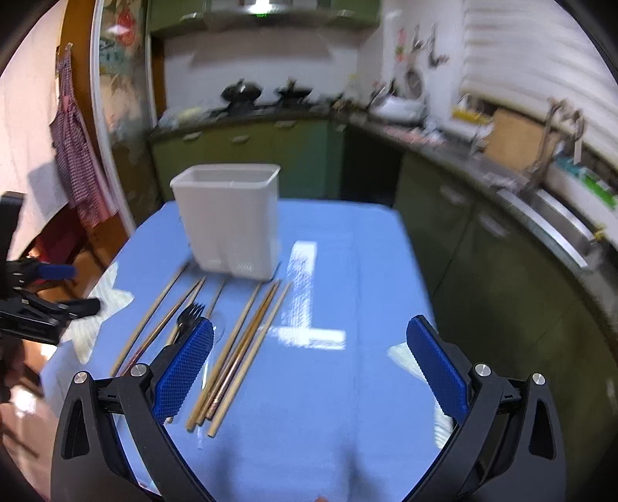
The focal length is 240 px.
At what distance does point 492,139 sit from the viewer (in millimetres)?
801

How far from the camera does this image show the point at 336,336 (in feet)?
0.940

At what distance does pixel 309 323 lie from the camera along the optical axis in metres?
0.301

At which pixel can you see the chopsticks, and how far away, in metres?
(242, 353), 0.261 metres

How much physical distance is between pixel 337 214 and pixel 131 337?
45.2 cm

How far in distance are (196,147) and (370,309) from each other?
62.46 inches

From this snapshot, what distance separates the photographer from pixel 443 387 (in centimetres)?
6.8

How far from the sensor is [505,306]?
48.1cm

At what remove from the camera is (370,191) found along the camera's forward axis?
47.17 inches

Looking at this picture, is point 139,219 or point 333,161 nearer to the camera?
point 139,219

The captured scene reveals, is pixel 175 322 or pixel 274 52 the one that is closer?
pixel 175 322

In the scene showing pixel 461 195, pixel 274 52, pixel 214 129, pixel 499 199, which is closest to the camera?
pixel 499 199

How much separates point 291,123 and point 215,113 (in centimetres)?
67.9

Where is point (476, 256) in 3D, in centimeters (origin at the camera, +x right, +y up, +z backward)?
(50.9, -0.5, -58.6)

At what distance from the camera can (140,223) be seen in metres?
1.178

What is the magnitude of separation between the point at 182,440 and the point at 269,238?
270 mm

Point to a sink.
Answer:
(556, 216)

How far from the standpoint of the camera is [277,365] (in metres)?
0.254

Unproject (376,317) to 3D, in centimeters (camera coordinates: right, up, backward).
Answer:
(9.5, -8.5, -30.8)
